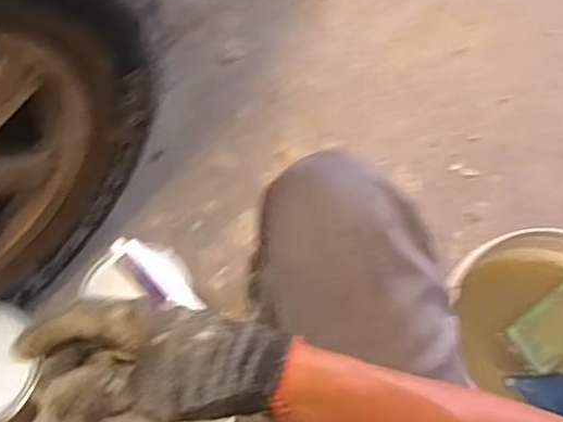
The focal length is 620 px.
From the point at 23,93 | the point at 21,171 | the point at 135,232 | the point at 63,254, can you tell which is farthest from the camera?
the point at 135,232

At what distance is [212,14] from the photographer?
3.721 ft

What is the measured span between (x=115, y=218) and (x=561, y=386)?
64.9cm

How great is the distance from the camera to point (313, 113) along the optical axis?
1087mm

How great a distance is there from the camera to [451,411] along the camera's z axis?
1.160 feet

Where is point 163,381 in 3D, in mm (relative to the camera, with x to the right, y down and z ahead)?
(-64, 92, 334)

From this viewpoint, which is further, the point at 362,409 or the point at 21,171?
the point at 21,171

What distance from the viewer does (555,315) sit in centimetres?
79.6

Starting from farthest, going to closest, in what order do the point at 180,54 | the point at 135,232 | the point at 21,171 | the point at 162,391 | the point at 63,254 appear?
the point at 180,54 > the point at 135,232 > the point at 63,254 > the point at 21,171 > the point at 162,391

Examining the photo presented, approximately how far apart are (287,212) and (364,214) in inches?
2.46

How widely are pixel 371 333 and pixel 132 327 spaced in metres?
0.174

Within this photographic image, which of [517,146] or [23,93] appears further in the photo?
[517,146]

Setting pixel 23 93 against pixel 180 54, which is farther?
pixel 180 54

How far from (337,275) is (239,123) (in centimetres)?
64.3

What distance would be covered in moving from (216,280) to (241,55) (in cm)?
41.7

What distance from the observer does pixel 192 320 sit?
0.360 meters

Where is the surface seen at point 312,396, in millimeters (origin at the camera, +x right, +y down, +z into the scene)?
(17, 105, 355)

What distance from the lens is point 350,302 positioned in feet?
1.492

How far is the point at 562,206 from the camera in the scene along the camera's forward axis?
104.4cm

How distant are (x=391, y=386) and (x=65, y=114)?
0.524m

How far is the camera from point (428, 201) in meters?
1.040

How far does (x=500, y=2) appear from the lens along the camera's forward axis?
3.930 ft

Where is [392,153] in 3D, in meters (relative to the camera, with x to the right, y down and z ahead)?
(0.189, -0.100, 1.078)
